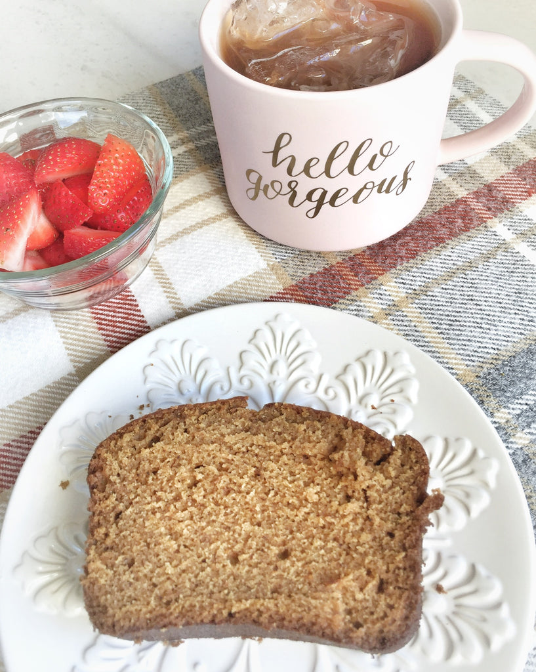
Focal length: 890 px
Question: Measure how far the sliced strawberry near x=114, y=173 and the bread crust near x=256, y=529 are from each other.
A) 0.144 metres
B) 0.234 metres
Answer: A)

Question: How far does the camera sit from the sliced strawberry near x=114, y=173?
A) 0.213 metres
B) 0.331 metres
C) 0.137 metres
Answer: B)

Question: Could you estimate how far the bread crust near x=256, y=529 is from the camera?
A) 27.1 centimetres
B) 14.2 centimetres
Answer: A)

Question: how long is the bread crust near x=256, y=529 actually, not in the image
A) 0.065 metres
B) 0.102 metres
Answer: B)

